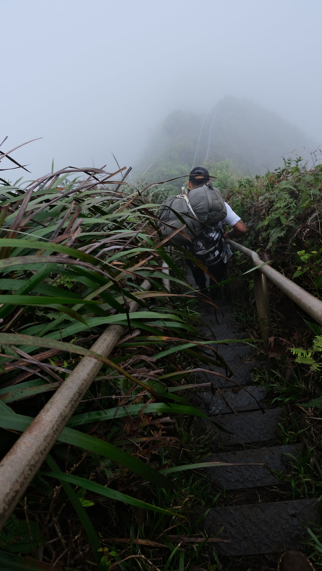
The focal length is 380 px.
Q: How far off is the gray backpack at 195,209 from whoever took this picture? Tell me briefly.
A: The depth of the gray backpack at 195,209 is 320.3 centimetres.
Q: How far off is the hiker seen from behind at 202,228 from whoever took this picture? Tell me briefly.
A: The depth of the hiker seen from behind at 202,228 is 334.2 centimetres.
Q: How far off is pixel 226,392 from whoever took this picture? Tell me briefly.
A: The depth of pixel 226,392 is 249.9 centimetres.
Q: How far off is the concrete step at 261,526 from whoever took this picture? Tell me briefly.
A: The depth of the concrete step at 261,526 is 165.9 centimetres.
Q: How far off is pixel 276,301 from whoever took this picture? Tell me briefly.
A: The depth of pixel 276,301 is 267.0 centimetres.
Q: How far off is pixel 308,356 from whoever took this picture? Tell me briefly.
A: The depth of pixel 308,356 is 187.3 centimetres.
